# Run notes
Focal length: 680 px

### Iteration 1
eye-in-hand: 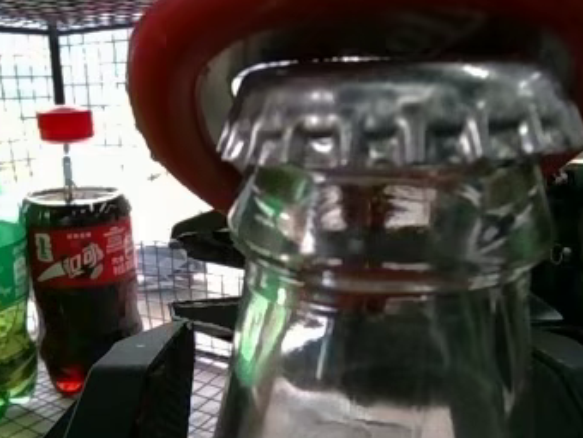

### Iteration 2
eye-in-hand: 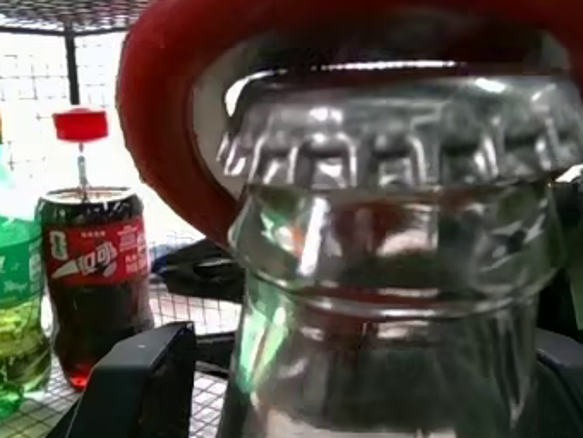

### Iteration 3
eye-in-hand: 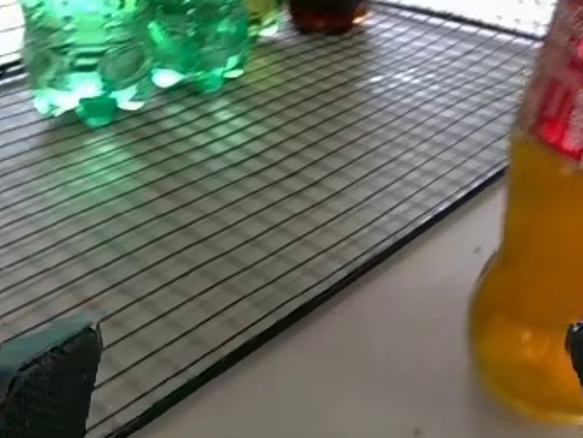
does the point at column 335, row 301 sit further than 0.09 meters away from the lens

yes

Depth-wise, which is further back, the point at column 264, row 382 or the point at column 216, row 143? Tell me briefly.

My answer is the point at column 216, row 143.

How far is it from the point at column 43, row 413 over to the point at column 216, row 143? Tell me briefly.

Around 0.256 meters.

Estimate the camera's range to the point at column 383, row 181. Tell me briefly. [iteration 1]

I'd say 0.066 meters.

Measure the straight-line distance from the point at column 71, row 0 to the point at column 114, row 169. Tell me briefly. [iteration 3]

It's about 0.079 meters.

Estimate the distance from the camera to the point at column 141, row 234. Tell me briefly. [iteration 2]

About 0.394 meters from the camera.

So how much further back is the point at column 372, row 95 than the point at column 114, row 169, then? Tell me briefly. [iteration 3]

The point at column 372, row 95 is 0.069 meters farther back.

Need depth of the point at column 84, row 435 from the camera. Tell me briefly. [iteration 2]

Its depth is about 0.068 meters.

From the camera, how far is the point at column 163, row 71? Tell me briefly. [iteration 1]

I'd say 0.069 meters.

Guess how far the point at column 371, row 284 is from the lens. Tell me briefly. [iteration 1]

I'd estimate 0.069 meters.

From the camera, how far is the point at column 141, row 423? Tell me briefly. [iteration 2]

I'd estimate 0.071 meters.

